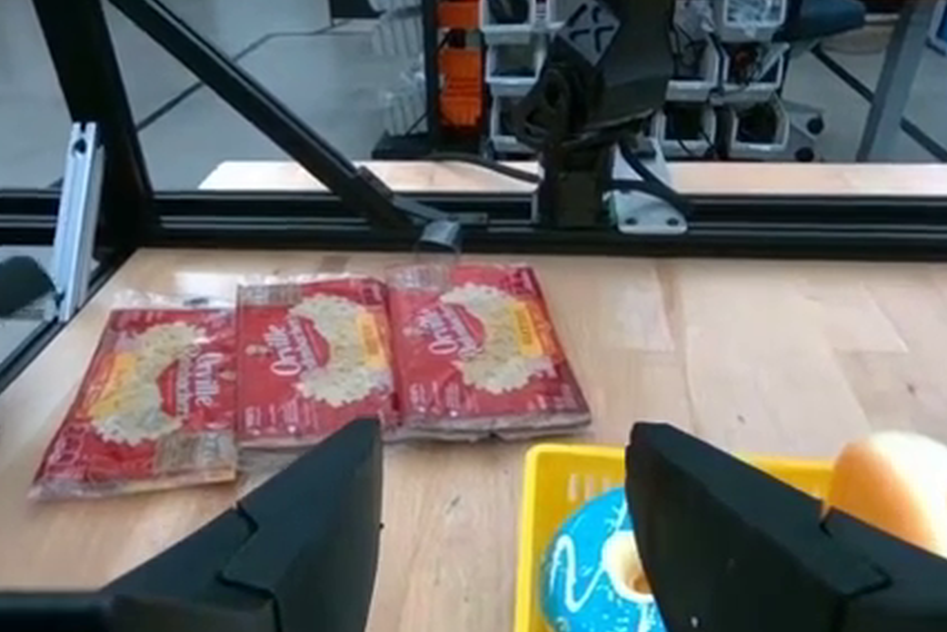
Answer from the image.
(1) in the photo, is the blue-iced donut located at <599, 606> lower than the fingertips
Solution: Yes.
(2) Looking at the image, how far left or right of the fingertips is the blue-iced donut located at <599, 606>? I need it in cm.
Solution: From here, 4.5 centimeters right.
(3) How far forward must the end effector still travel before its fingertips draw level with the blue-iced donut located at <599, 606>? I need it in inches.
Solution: Approx. 3.8 inches.
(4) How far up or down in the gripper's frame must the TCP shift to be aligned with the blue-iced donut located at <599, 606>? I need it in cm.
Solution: Move 11.9 centimeters down.
